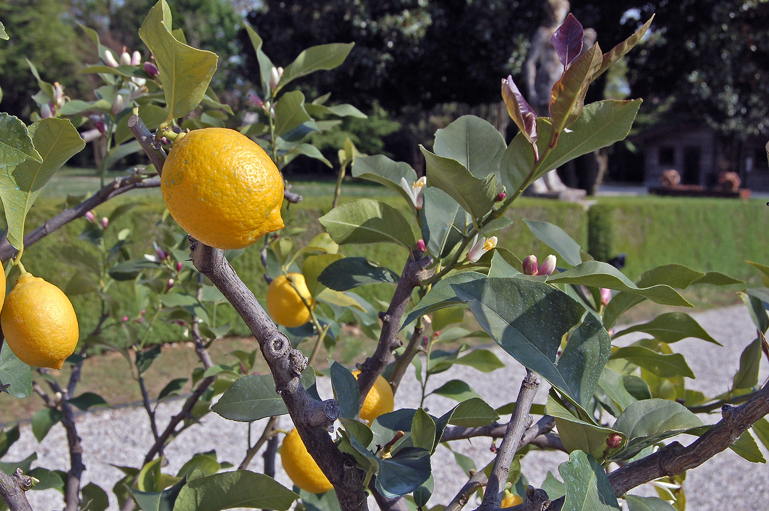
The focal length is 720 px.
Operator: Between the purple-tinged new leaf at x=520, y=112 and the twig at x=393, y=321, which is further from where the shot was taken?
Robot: The twig.
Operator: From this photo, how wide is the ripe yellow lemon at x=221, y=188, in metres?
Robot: About 0.073m.
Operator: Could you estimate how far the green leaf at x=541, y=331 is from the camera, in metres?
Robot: About 0.419m.
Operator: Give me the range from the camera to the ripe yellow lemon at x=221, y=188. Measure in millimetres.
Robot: About 406mm.
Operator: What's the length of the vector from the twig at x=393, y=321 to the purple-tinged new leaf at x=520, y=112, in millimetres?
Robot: About 181mm.
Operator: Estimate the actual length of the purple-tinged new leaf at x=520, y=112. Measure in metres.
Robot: About 0.057m.
